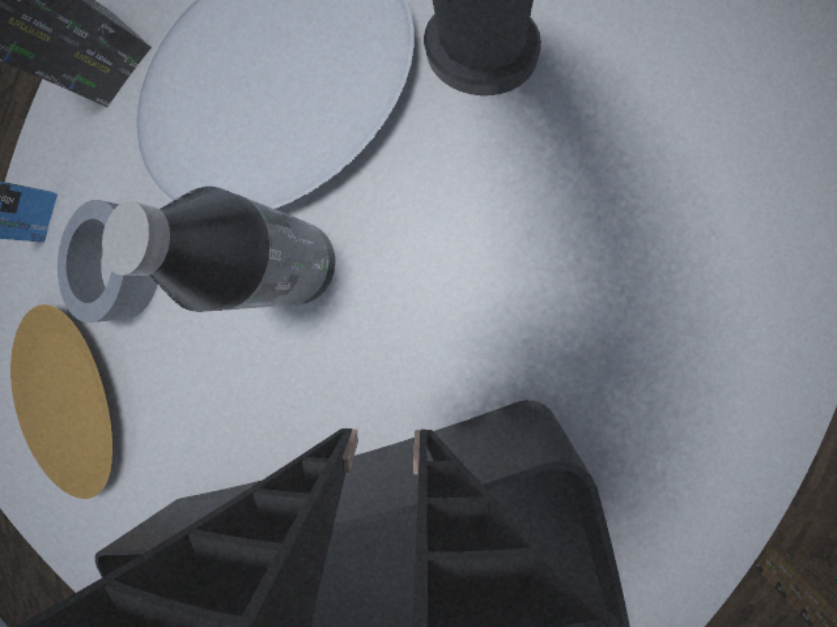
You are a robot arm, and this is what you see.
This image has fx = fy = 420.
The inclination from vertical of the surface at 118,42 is 0 degrees.
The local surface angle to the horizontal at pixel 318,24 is 0 degrees.
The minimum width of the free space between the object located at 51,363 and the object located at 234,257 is 21 cm.
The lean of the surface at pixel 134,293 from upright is 0 degrees.
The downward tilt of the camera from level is 82 degrees.
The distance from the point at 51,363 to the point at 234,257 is 40 cm.
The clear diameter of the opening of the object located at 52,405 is 23 cm.
